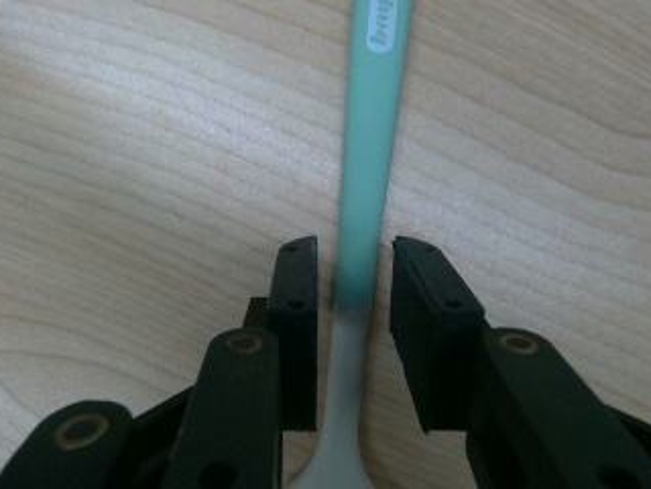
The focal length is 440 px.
Tell me the distance from the viewpoint to the teal handle at (367, 153).
[a] 11.6 centimeters [b] 5.7 centimeters
=> a
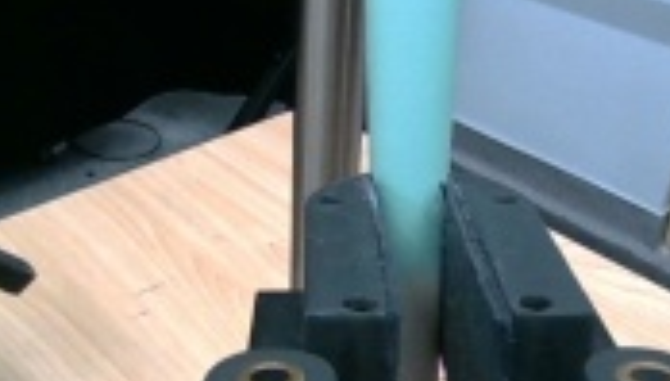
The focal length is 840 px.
Tell me the distance from the viewpoint to the surface at (656, 136).
[a] 160.9 centimeters [b] 278.4 centimeters [c] 481.6 centimeters [d] 833.3 centimeters
=> a
